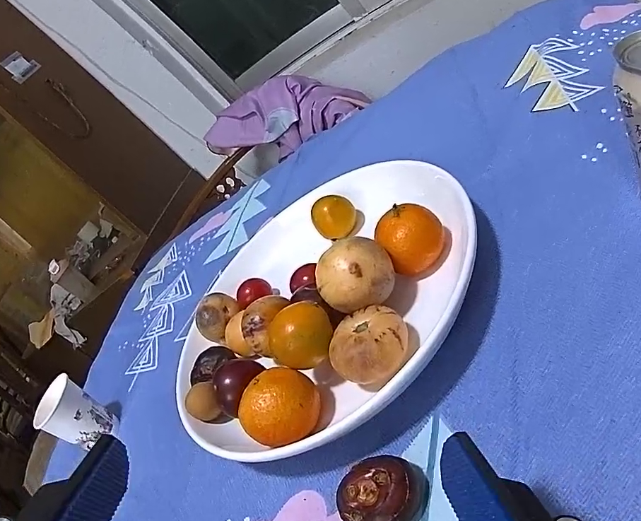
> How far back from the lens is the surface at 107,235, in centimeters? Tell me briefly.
The surface at 107,235 appears at a camera distance of 154.6 cm.
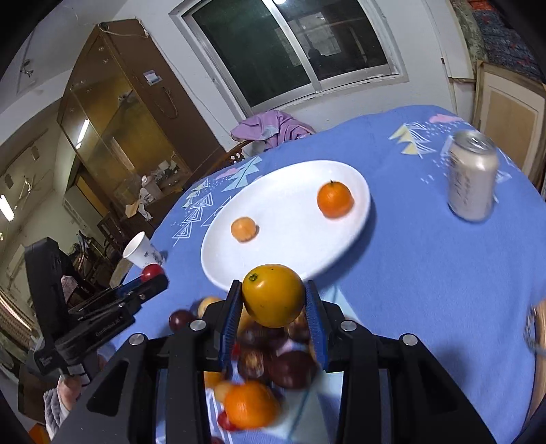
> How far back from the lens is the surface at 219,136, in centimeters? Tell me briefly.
The surface at 219,136 appears at a camera distance of 142.9 cm.
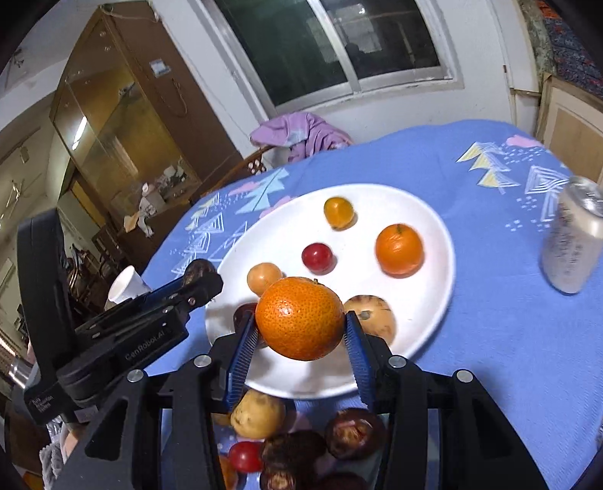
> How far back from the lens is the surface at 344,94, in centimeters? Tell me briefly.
The surface at 344,94 appears at a camera distance of 113.2 cm.
